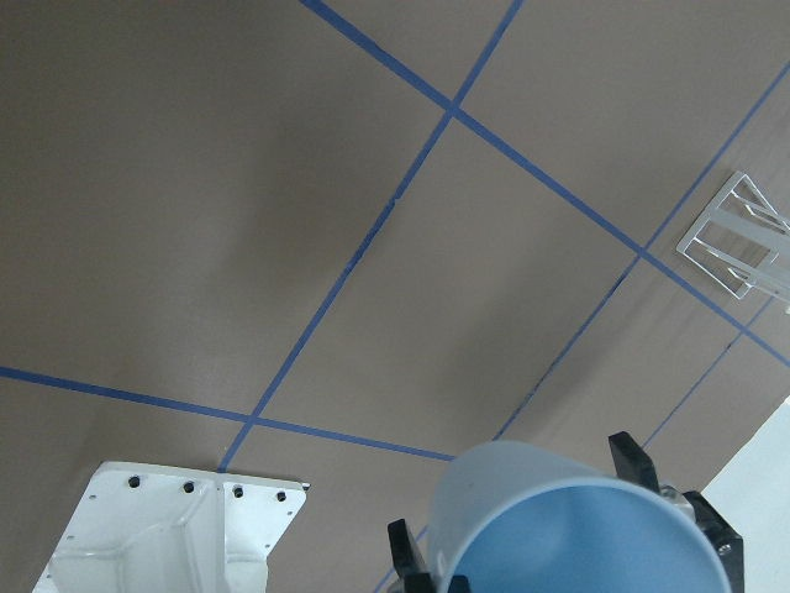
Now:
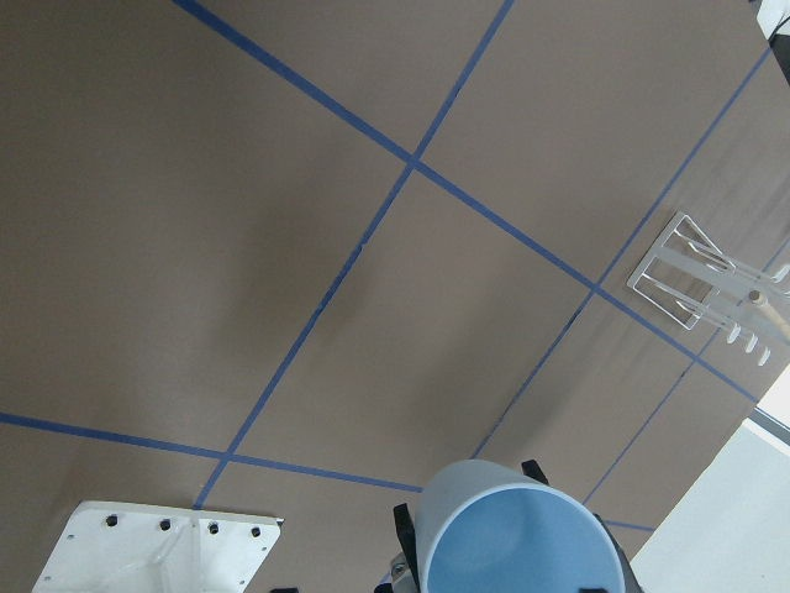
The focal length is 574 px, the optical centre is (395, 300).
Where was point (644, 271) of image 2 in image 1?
[696, 234]
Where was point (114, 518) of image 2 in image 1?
[136, 479]
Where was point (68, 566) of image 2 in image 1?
[91, 526]
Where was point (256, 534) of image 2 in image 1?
[281, 498]
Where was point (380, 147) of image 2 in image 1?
[417, 91]
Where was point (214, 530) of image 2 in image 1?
[238, 494]
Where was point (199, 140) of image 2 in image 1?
[220, 78]
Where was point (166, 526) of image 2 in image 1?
[189, 489]
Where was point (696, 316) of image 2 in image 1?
[748, 285]
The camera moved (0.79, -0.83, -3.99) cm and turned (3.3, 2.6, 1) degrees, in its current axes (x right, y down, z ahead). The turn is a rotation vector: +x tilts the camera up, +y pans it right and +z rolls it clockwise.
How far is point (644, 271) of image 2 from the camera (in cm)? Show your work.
In image 1: (696, 234)
Lens distortion: small
With the camera's turn undone = (696, 234) rotated by (-3.3, -2.6, -1) degrees = (661, 264)
Parallax in x = 661 - 644 = 17 px
Pixels from centre = 661 - 395 = 266 px
Depth = (focal length · move right - pixels from centre · move ahead) / parallax = (574 · 0.79 - 266 · (-3.99)) / 17 = (453.46 - (-1061.34)) / 17 = 1514.8 / 17 = 89.1 cm
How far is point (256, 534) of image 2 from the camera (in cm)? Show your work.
In image 1: (281, 498)
Lens distortion: small
With the camera's turn undone = (281, 498) rotated by (-3.3, -2.6, -1) degrees = (255, 540)
Parallax in y = 540 - 534 = 6 px, too small to triangulate
Depth ≈ 74.6 cm
